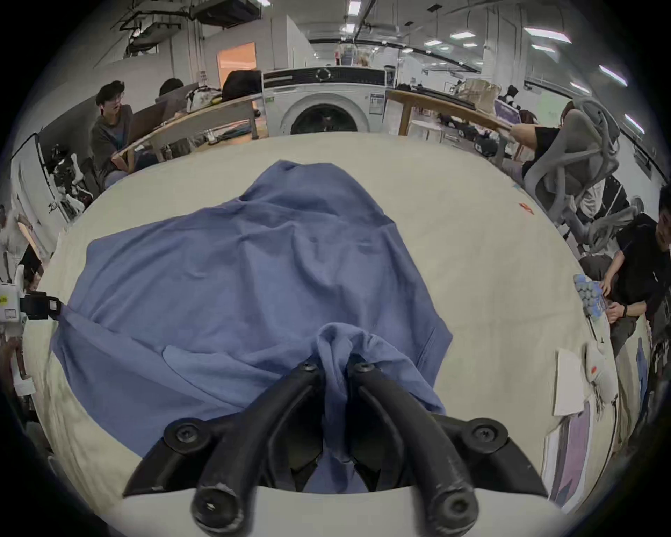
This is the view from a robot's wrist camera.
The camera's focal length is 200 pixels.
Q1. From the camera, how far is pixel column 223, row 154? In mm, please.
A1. 518 millimeters

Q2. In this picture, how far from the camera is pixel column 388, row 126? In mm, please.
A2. 837 millimeters

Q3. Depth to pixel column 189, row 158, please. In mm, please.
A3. 574 millimeters

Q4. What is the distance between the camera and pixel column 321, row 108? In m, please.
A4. 0.752 meters

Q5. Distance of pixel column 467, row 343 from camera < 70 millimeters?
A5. no

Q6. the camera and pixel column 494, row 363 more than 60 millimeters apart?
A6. yes

